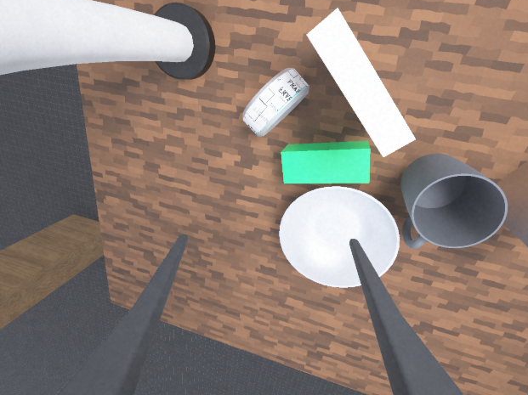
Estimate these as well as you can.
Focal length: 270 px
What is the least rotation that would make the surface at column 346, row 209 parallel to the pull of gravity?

88°

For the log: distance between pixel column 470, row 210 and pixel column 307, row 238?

0.216 meters

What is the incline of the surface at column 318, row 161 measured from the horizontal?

0°

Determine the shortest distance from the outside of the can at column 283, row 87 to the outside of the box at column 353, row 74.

0.031 meters

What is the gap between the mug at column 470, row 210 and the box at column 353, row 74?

0.067 meters

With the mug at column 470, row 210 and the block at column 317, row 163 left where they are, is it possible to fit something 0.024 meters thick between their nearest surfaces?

Yep

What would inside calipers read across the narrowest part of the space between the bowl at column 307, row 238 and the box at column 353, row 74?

0.073 meters

